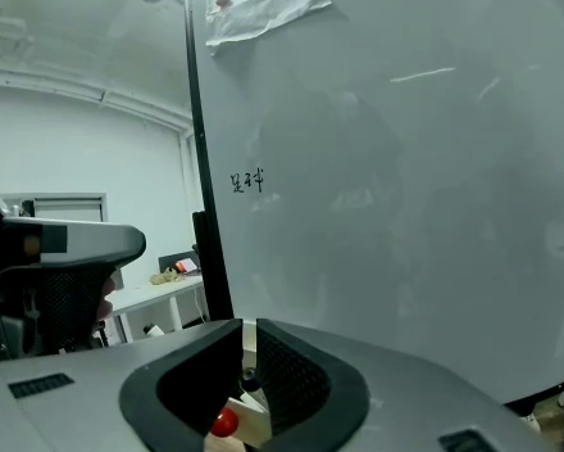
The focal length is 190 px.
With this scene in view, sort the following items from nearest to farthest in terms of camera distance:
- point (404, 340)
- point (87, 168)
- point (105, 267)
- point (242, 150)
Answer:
point (105, 267), point (404, 340), point (242, 150), point (87, 168)

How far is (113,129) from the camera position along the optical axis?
1633 mm

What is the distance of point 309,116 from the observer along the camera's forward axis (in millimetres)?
204

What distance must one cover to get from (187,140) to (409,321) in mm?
3185

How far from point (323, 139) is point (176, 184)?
8.769 ft

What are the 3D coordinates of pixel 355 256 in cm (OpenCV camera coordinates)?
(7.6, 3.1, 19.8)

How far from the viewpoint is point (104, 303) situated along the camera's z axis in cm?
10.9

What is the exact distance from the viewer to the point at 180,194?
2400 millimetres

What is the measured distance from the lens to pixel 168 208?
2.213 metres

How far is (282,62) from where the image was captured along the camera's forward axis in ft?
0.678

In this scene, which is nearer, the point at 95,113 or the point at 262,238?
the point at 262,238

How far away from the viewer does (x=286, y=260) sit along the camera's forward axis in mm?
227

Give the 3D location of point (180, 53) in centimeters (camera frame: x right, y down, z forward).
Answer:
(-123.7, -232.2, 183.5)

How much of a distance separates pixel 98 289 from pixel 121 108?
2.700 m

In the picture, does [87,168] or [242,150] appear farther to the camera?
[87,168]

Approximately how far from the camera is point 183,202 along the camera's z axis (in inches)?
96.18

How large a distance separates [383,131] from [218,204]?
21.6cm

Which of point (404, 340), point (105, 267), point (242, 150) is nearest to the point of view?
point (105, 267)

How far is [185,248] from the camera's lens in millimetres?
2336

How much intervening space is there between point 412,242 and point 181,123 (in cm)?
301.7

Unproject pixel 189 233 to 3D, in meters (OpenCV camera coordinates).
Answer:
(-1.256, 0.095, 2.432)

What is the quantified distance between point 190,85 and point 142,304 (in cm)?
157.5
